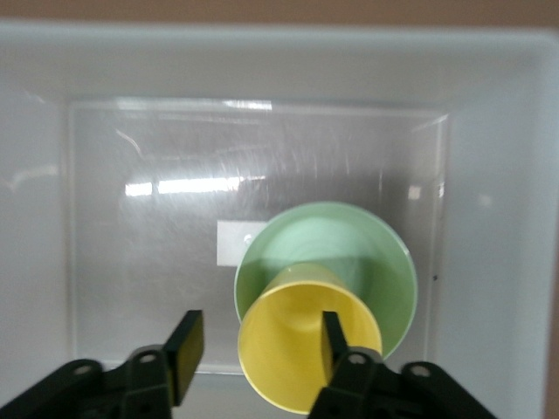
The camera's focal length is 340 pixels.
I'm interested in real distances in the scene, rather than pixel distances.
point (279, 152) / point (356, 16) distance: 11.6 cm
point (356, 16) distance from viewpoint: 25.0 cm
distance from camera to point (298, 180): 25.7 cm
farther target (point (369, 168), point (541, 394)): Point (369, 168)
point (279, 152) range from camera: 25.6 cm
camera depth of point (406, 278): 22.5 cm
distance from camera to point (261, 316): 22.4 cm
